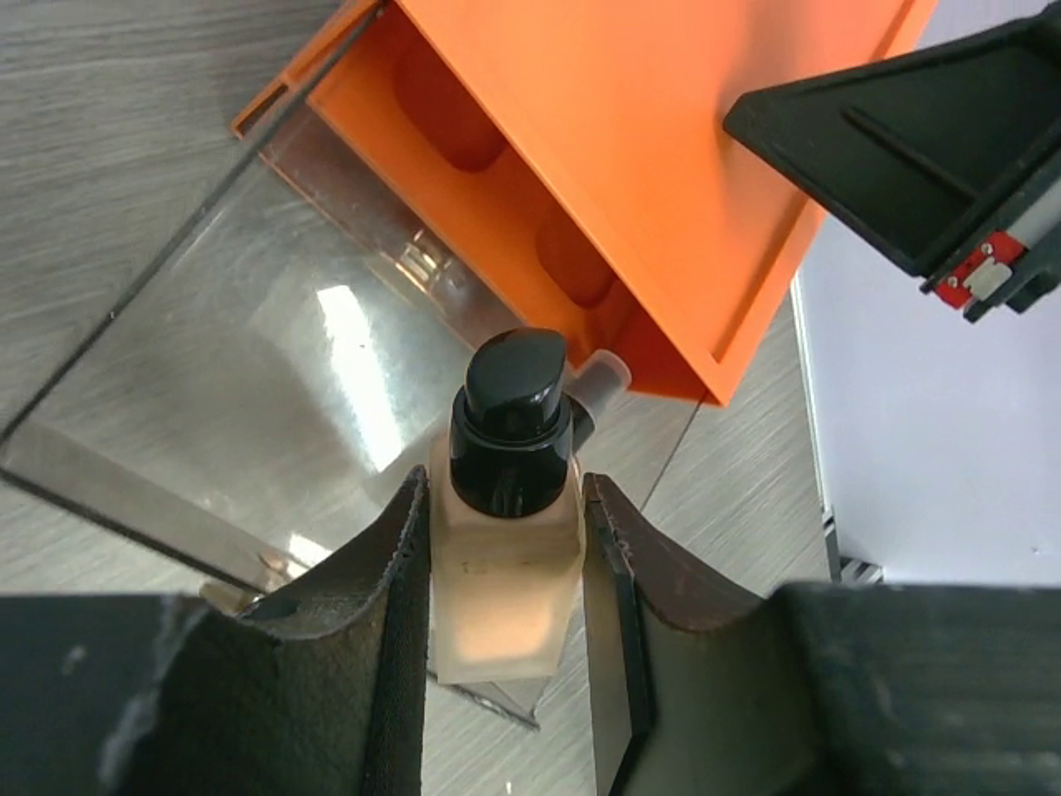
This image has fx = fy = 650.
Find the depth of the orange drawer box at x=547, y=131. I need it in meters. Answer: approx. 0.168 meters
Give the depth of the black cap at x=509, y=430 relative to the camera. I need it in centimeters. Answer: approx. 11.5 centimeters
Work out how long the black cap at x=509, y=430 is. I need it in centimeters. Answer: approx. 3.6 centimeters
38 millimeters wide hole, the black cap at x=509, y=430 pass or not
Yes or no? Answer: yes
